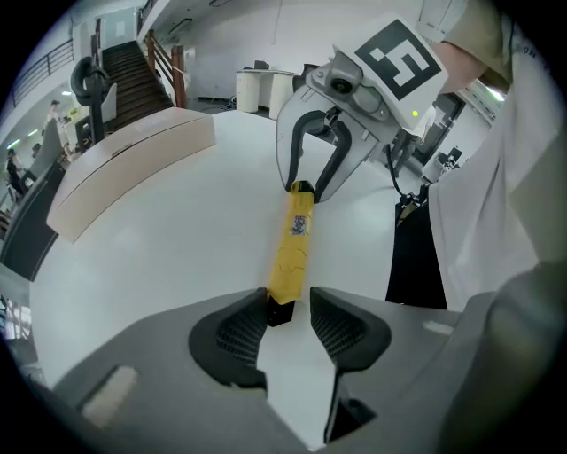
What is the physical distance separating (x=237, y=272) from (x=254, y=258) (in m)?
0.020

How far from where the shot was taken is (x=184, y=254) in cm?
11.0

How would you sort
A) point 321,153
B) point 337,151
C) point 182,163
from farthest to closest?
1. point 321,153
2. point 182,163
3. point 337,151

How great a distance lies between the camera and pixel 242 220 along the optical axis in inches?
5.67

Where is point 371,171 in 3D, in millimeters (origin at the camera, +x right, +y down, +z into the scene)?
(208, -124, 279)

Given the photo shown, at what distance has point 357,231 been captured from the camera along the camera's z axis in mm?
163

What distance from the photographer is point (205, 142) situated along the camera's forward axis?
20.8 centimetres

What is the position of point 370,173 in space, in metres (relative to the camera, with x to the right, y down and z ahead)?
(0.200, -0.117, 0.273)

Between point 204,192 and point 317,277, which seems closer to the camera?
point 317,277

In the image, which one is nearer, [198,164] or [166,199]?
[166,199]

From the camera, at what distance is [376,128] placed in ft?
0.328

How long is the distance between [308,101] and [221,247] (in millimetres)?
168

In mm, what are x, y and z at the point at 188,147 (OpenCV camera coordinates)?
(-171, -133, 186)

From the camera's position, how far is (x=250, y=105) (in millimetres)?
1854

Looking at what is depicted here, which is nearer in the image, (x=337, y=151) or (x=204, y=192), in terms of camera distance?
(x=337, y=151)

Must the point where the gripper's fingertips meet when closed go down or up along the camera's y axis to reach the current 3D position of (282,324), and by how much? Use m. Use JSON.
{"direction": "down", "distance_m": 0.040}

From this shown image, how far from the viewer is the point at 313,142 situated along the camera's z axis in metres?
0.313

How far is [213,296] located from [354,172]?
312mm

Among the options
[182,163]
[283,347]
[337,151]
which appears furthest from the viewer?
[182,163]

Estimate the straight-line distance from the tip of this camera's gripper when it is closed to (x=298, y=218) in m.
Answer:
0.062

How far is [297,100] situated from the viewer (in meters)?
0.104

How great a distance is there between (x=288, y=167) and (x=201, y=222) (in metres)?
0.114

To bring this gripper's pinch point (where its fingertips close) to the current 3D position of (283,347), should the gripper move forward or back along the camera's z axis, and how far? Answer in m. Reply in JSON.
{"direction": "back", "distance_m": 0.020}

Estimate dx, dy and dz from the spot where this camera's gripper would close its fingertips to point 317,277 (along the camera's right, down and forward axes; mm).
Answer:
(23, -1, 12)

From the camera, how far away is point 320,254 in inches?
5.38

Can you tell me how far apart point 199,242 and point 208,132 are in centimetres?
21.4

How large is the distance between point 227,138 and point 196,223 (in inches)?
8.80
